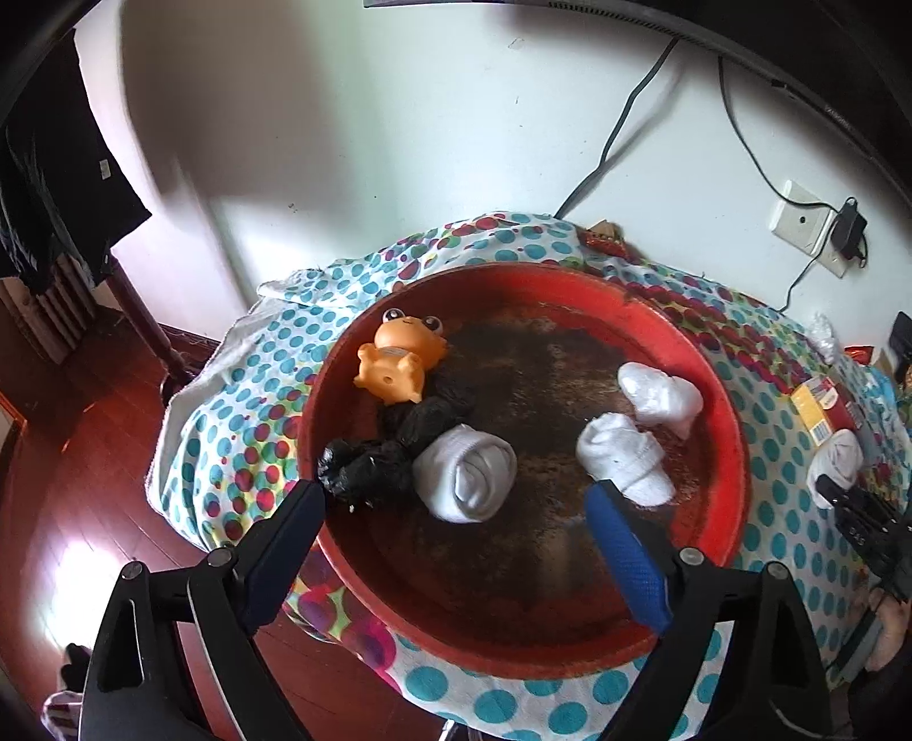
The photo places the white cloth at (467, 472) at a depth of 17.9 cm.
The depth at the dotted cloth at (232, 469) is 33.2 cm.
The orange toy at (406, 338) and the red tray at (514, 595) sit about 18.4 cm from each other.
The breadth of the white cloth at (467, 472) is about 5.6 cm.
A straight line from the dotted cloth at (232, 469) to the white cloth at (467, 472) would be 30.3 cm long.
